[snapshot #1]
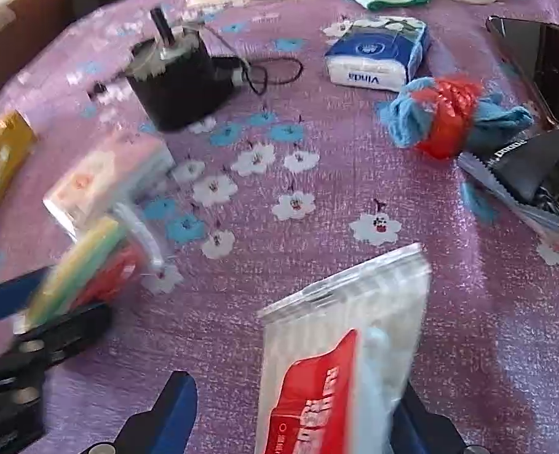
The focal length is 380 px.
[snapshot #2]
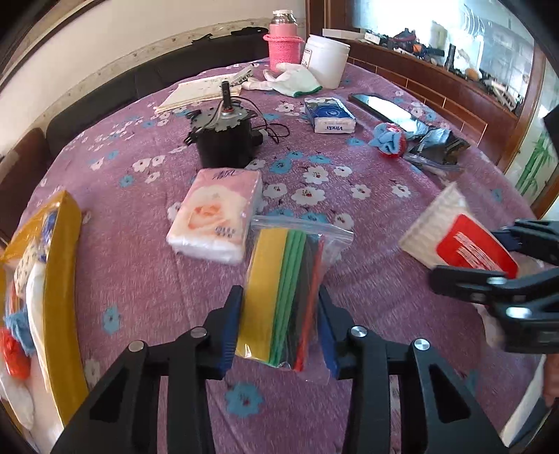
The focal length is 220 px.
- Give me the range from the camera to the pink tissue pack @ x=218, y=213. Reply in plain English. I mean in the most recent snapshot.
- It's 14 cm away.
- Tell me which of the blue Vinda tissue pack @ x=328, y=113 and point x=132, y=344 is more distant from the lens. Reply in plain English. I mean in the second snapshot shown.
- I think the blue Vinda tissue pack @ x=328, y=113.
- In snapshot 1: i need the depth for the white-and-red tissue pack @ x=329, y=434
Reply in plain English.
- 8 cm, roughly.
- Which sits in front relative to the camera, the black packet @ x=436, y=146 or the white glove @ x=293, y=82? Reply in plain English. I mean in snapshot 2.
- The black packet, I think.
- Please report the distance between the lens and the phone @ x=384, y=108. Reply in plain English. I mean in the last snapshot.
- It's roughly 29 cm from the lens.
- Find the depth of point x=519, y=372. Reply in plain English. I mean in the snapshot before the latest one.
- Its depth is about 11 cm.
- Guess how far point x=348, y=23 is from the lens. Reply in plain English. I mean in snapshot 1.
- Looks like 29 cm.
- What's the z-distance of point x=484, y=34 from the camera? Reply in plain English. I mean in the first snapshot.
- 25 cm or so.
